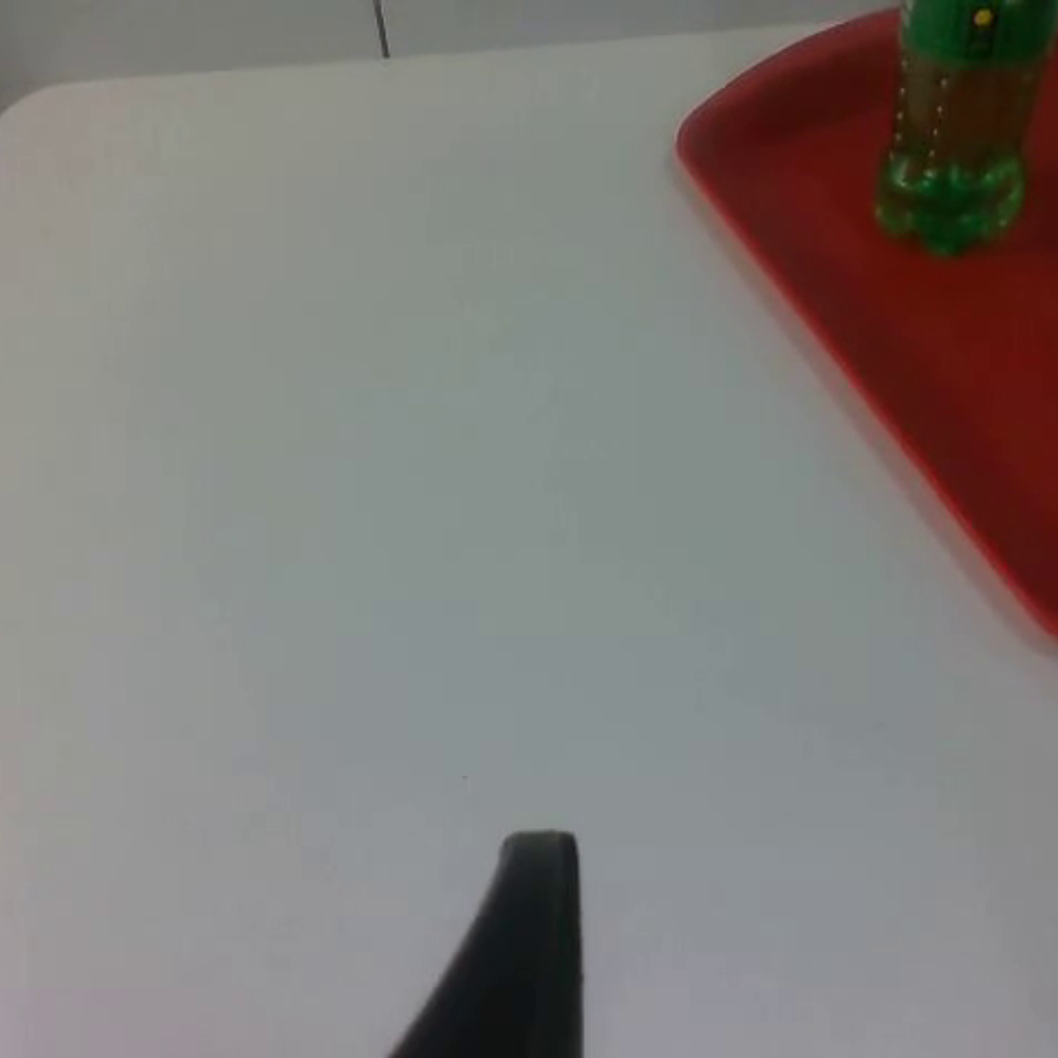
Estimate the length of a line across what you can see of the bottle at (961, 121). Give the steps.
Real size ~ 5.2 cm
Edge pixels: (896, 112), (1025, 130)
Apparent size = sqrt((1025 - 896)**2 + (130 - 112)**2) = 130 px
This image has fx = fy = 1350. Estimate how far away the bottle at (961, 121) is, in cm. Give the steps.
Depth = focal length * real size / apparent size = 1350 * 5.2 / 130 = 54.0 cm
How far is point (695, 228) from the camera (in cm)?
62.6
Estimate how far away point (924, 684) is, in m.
0.46
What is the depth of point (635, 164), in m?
0.66
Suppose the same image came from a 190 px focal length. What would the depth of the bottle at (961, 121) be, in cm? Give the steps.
Depth = focal length * real size / apparent size = 190 * 5.2 / 130 = 7.6 cm
